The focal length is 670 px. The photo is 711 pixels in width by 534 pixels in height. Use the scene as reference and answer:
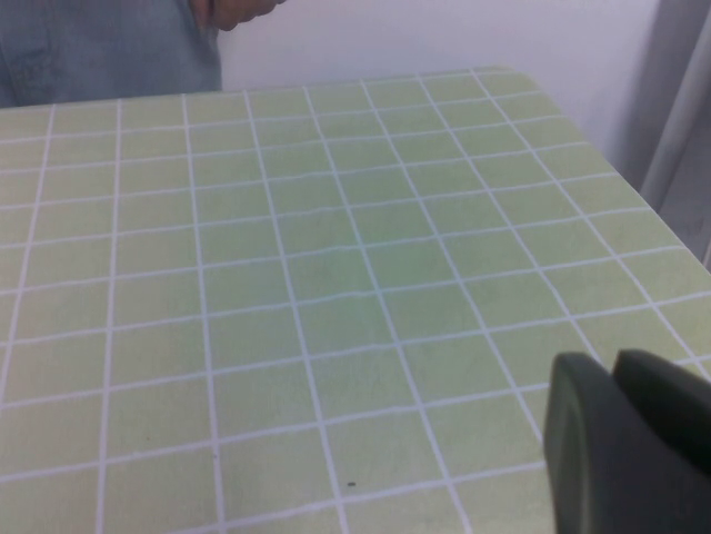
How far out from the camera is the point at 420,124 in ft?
2.31

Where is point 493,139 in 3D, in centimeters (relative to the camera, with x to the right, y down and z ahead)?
(15.2, -13.8, 68.8)

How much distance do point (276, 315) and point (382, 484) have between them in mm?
149

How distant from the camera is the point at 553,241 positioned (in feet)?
1.82

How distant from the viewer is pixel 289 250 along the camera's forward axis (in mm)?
526

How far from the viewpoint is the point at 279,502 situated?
35.9 centimetres

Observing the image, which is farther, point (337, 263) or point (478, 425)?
point (337, 263)

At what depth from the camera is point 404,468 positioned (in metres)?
0.38

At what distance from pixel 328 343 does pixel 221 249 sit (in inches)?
5.13

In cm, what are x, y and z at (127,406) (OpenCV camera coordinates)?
(-13.1, 7.9, 40.3)

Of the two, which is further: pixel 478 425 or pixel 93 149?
pixel 93 149

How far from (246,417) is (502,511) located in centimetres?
15.5

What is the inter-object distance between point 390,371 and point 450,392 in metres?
0.04

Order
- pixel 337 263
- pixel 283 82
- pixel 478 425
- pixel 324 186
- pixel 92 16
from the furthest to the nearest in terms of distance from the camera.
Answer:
pixel 283 82
pixel 92 16
pixel 324 186
pixel 337 263
pixel 478 425

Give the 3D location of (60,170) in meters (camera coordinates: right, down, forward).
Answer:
(-0.253, -0.092, 0.598)

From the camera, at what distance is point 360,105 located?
2.406 feet

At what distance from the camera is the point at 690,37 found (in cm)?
91.3

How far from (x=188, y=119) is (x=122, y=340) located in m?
0.31

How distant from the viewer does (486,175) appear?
0.63 m

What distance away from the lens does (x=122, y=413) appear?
0.40m

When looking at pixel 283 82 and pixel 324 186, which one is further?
pixel 283 82

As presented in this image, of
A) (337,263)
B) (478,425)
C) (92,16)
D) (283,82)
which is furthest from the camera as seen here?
(283,82)

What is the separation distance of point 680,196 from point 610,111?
6.67 inches
